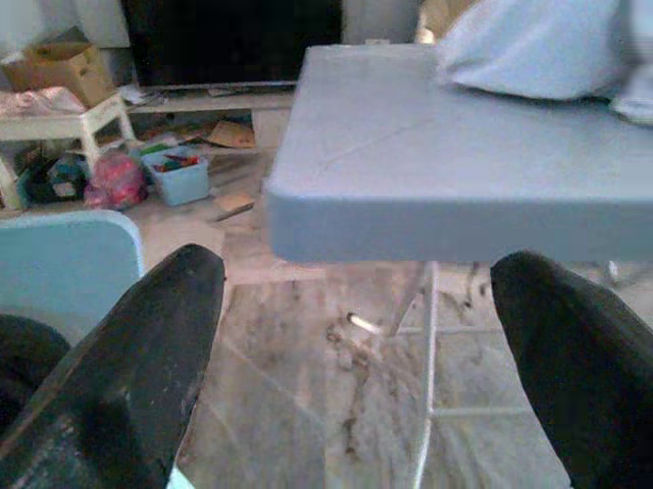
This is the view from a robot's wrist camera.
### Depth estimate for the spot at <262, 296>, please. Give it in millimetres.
It's 1203 mm away.

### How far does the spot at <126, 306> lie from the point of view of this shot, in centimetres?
I'd say 6.9 cm.

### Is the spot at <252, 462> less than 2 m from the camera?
Yes.

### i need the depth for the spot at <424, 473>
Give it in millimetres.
Approximately 794 mm.

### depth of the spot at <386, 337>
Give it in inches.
Depth: 41.9 in.

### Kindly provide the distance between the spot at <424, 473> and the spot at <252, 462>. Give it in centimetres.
That's roughly 33.7 cm.

